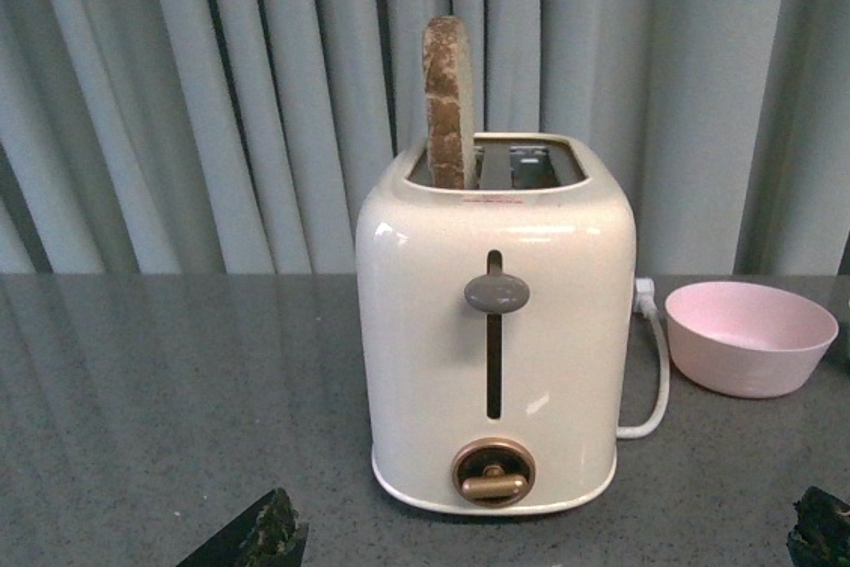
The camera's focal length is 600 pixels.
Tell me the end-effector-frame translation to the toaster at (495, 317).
Left 0.3 cm, down 2.9 cm, forward 13.4 cm.
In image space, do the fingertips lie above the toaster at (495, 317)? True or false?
False.
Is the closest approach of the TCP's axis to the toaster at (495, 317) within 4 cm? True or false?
True.
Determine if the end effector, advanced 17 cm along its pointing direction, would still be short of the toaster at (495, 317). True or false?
False.
